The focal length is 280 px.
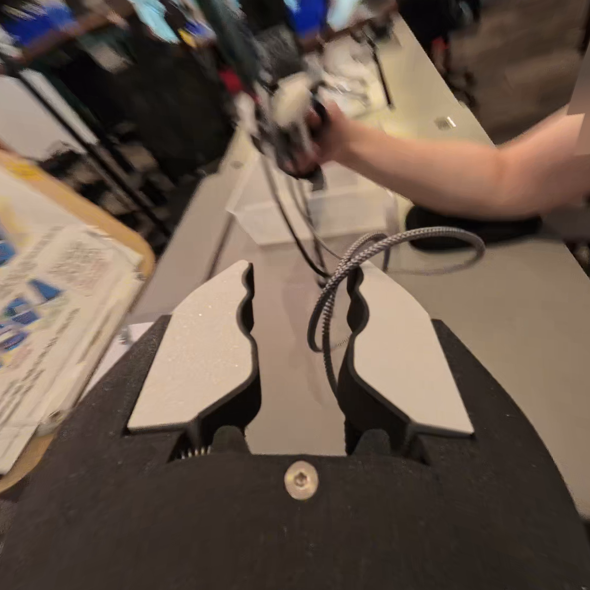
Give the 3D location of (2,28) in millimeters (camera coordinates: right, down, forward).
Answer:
(-4070, -3739, 3922)

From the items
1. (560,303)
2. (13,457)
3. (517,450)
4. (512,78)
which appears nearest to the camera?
(517,450)

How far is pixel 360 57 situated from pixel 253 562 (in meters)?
1.612

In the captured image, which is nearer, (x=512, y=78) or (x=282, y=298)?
(x=282, y=298)

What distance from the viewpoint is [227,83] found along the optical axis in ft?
13.261

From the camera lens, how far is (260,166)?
64.1 centimetres

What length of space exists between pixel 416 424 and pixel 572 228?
2.109 feet

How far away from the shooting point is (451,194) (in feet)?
1.244

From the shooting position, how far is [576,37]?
1.929 m

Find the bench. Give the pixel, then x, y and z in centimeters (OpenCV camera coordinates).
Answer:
(479, 327), at (23.3, 3.9, 35.0)

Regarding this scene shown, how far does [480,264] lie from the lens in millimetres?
398

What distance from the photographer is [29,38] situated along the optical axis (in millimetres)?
1657

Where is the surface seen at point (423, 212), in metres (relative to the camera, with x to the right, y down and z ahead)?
(0.221, -0.142, 0.469)

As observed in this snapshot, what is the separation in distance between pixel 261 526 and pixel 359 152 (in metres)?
0.392

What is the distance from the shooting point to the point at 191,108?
144.4cm

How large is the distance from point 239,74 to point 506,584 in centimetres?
26.4

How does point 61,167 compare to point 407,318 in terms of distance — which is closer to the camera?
point 407,318

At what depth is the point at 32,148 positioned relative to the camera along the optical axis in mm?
3830
